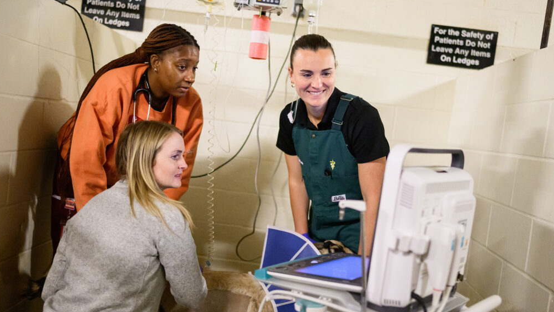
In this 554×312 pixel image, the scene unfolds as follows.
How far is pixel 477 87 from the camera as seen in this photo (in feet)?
6.93

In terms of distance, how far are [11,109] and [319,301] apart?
4.40 ft

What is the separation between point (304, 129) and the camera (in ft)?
5.63

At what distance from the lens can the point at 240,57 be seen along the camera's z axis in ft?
7.86

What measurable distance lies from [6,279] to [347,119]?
1.48 metres

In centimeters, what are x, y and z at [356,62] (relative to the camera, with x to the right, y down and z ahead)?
(45, -52, 234)

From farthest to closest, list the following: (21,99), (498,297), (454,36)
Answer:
(454,36)
(21,99)
(498,297)

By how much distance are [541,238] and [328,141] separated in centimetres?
80

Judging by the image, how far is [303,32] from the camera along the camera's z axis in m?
2.34

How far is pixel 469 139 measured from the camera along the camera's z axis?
2122mm

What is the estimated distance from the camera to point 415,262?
854 millimetres

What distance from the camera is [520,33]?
2265mm

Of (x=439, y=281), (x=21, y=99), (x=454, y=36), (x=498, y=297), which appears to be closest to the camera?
(x=439, y=281)

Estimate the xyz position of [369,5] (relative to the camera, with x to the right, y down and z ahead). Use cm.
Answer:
(51, -83, 230)

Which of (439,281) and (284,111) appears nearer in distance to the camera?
(439,281)

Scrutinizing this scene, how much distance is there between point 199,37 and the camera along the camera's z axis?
2.38 meters

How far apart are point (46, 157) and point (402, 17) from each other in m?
1.92

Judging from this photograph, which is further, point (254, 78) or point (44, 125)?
point (254, 78)

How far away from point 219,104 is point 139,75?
0.76 m

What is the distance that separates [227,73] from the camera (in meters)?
2.41

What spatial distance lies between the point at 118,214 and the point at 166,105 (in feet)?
2.29

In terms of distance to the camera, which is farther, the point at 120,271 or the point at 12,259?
the point at 12,259

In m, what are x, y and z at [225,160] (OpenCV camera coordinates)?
(-0.31, 0.03, 2.48)
